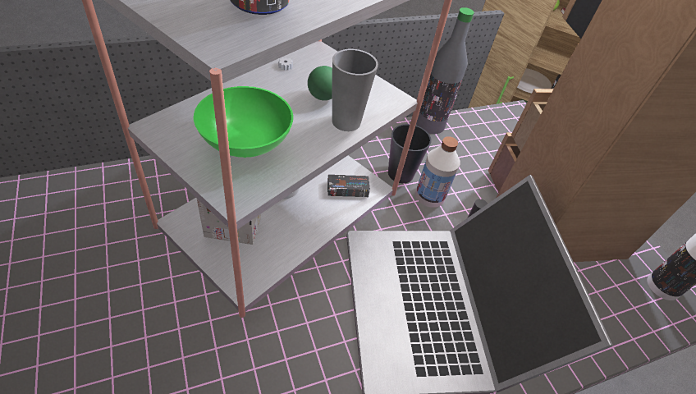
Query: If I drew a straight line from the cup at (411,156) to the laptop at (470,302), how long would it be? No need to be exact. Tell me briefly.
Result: The 3D distance between the cup at (411,156) and the laptop at (470,302) comes to 312 millimeters.
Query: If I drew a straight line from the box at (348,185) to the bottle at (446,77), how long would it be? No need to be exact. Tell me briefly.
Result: The 3D distance between the box at (348,185) and the bottle at (446,77) comes to 337 millimeters.
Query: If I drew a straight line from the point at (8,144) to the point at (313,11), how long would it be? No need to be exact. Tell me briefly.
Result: The 3D distance between the point at (8,144) and the point at (313,11) comes to 957 millimeters.
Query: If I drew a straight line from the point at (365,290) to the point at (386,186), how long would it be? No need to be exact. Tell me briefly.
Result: The 3D distance between the point at (365,290) and the point at (386,186) comes to 257 millimeters.
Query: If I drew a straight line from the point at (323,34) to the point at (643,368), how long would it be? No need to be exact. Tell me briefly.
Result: The 3D distance between the point at (323,34) and the point at (643,368) comes to 1795 millimeters.
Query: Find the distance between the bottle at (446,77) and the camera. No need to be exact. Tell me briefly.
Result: The bottle at (446,77) sits 1038 millimeters from the camera.
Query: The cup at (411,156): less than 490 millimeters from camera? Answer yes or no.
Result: No.
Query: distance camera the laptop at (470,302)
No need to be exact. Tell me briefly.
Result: Along the camera's viewing axis, the laptop at (470,302) is 838 millimeters out.
